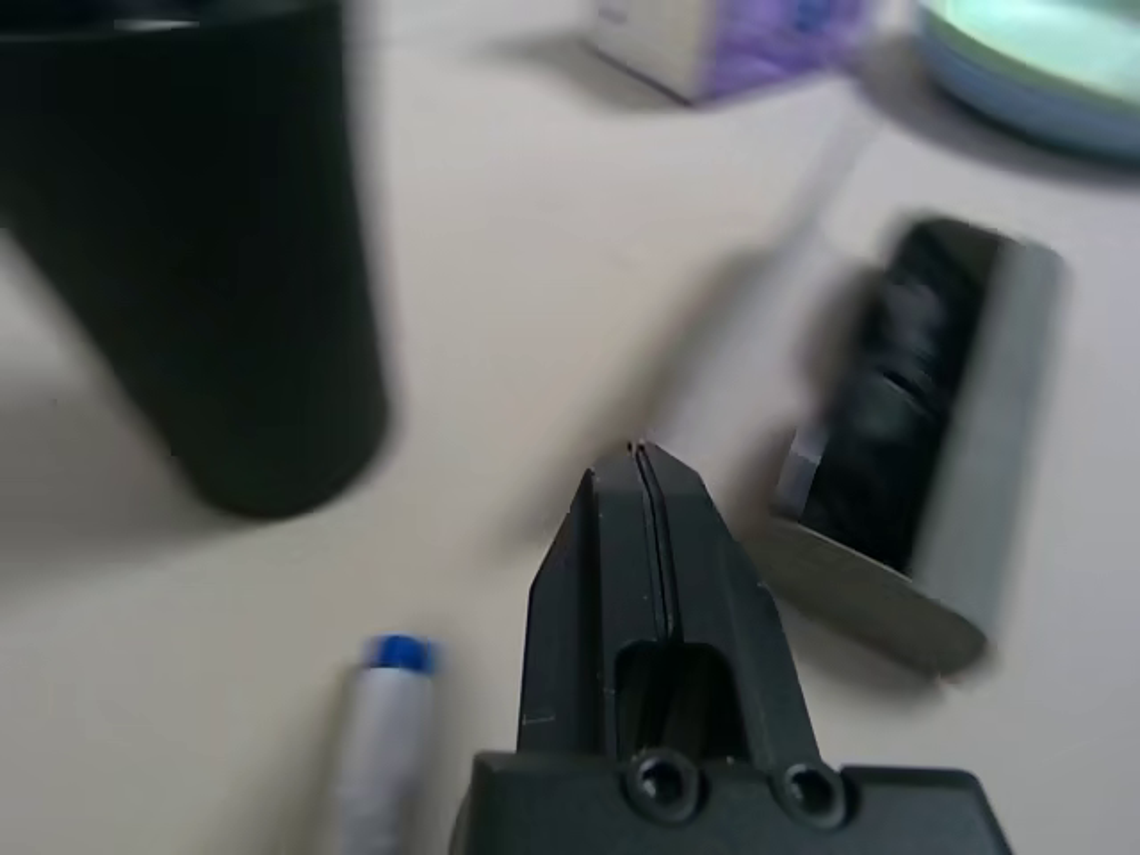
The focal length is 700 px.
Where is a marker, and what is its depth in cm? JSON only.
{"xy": [389, 716], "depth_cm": 13.7}
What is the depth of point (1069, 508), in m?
0.20
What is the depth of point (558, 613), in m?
0.09
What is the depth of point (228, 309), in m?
0.12
